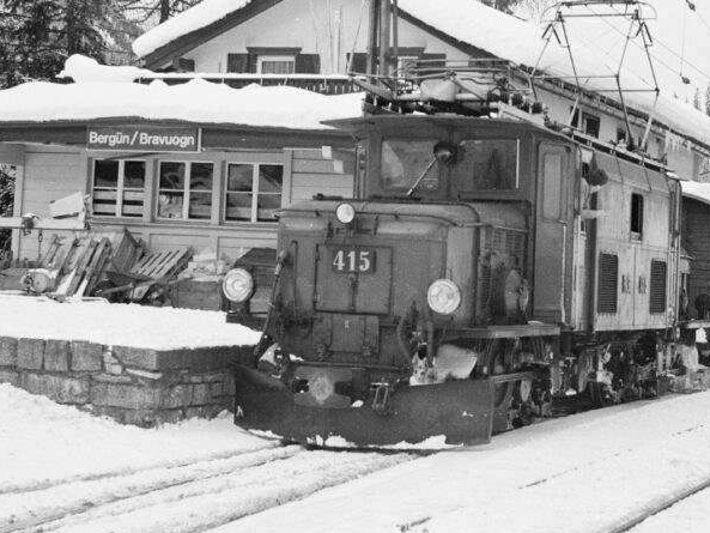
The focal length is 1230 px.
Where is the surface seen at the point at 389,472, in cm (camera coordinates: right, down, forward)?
(25, 145, 874)

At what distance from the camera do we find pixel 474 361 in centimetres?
1003

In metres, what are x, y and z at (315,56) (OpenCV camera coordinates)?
(-0.82, -4.33, 25.41)

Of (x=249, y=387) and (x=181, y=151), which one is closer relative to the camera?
(x=249, y=387)

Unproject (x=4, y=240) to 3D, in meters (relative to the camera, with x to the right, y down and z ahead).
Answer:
(-7.41, -0.57, 26.63)

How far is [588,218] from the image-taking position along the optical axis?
442 inches

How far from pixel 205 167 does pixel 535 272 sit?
1112cm

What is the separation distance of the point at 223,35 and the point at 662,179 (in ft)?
46.0

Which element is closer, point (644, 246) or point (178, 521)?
point (178, 521)

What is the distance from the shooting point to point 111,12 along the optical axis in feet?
110

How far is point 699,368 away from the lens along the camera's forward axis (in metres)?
16.6

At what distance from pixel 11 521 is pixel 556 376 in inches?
245

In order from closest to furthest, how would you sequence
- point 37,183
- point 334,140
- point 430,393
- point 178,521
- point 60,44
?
point 178,521
point 430,393
point 334,140
point 37,183
point 60,44

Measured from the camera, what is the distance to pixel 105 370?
33.3 ft

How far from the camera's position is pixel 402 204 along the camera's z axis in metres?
9.97

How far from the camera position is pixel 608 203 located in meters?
11.9

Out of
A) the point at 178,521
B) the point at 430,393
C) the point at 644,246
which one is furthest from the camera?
the point at 644,246

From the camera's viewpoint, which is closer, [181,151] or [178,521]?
[178,521]

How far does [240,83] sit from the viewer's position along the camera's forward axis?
2371cm

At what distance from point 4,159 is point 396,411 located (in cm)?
1386

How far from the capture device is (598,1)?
40.7 ft

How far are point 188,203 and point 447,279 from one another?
470 inches

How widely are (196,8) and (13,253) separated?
24.6 feet
